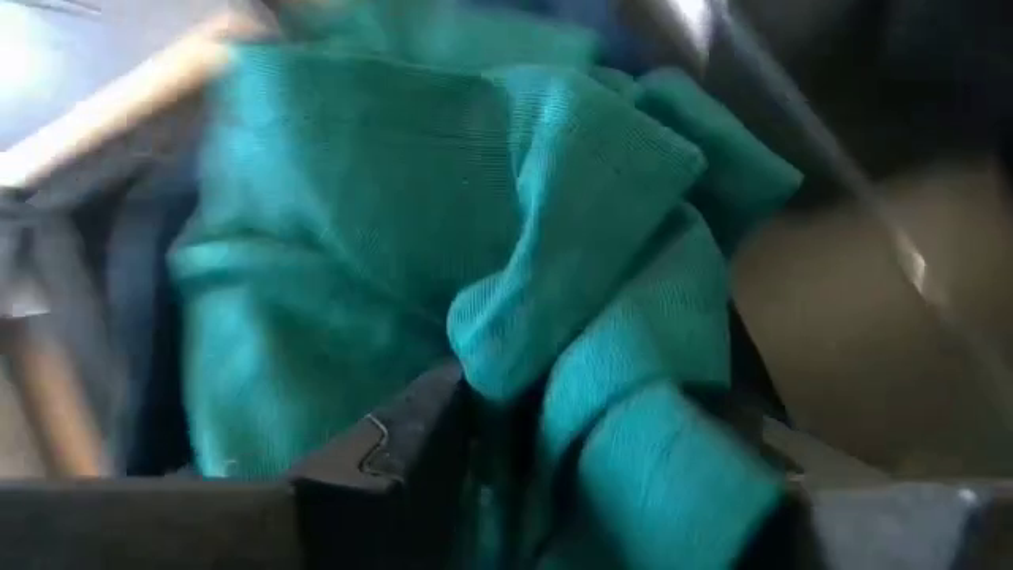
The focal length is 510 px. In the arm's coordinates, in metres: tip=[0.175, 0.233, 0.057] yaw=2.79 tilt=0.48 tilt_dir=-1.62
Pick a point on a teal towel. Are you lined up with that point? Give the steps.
Teal towel: at (483, 203)
Spot straight below the gripper: (557, 378)
Gap right in the picture ≈ -0.016 m
Gap up in the picture ≈ 0.037 m
Picture right, in the arm's axes = (cos(yaw), sin(yaw)) = (cos(2.79), sin(2.79)) = (-0.939, 0.344)
Picture up, in the arm's axes = (-sin(yaw), cos(yaw)) = (-0.344, -0.939)
Move = gap right × picture right + gap up × picture up = -0.016 × (-0.939, 0.344) + 0.037 × (-0.344, -0.939) = (0.002, -0.040) m
Goal = tip + move = (0.175, 0.233) + (0.002, -0.040) = (0.177, 0.193) m
Distance to move = √(0.002² + (-0.040)²) = 0.040 m
Lined up (within 0.02 m)? 0.040 ≥ 0.02, so no
